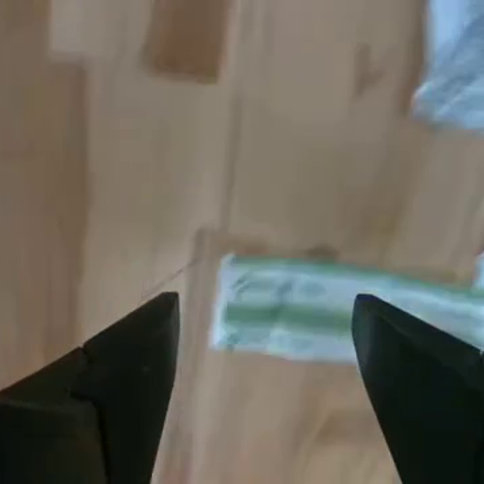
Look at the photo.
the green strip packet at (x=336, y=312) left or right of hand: Right
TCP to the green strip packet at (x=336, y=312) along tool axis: 2.3 cm
